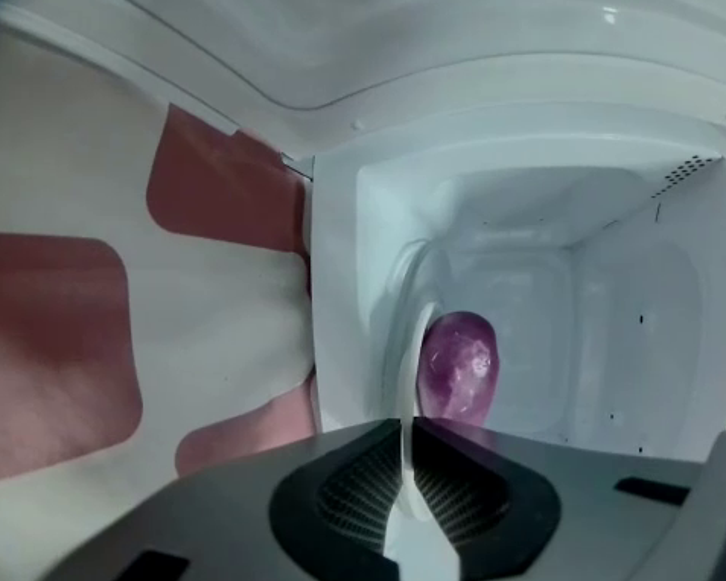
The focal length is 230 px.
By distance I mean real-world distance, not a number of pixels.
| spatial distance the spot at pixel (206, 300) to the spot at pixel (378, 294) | 7.9 centimeters. |
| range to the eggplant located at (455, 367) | 10.4 centimeters. |
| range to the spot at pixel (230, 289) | 9.9 centimeters. |
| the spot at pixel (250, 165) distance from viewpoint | 10.6 centimeters. |
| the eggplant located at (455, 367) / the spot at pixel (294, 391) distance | 9.0 centimeters. |
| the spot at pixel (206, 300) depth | 8.9 centimeters. |
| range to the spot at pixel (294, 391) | 12.4 centimeters. |
